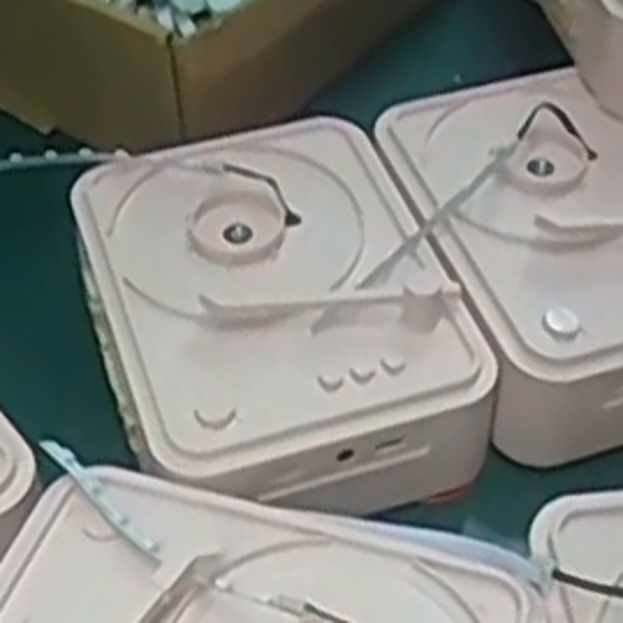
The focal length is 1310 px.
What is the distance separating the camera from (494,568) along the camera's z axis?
0.313 m

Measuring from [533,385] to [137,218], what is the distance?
0.416 ft

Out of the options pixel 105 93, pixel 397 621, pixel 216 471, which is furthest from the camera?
pixel 105 93

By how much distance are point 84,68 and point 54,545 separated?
0.187 metres

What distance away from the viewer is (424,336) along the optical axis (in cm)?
36.4

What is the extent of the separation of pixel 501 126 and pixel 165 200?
11.1cm

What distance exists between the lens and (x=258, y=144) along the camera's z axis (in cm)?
41.3

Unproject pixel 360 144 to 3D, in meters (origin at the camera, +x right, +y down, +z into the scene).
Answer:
(0.016, -0.053, 0.416)

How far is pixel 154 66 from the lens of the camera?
0.418 meters

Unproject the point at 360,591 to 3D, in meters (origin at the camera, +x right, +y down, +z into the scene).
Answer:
(0.011, 0.065, 0.310)

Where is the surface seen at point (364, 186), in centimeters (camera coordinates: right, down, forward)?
(1.7, -3.9, 40.3)

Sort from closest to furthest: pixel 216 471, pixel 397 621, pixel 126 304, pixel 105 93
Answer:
1. pixel 397 621
2. pixel 216 471
3. pixel 126 304
4. pixel 105 93

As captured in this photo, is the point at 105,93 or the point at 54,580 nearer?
the point at 54,580

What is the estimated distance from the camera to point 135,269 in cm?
37.6

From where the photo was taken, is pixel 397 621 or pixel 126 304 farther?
pixel 126 304

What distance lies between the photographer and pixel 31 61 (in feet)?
1.505

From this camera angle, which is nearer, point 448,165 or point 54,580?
point 54,580

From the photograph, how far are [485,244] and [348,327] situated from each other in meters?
0.052

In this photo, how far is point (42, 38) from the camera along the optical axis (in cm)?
44.5

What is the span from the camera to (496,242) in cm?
38.4

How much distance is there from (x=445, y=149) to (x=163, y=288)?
103 mm

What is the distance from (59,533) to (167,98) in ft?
0.540

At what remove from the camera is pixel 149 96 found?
0.429 meters
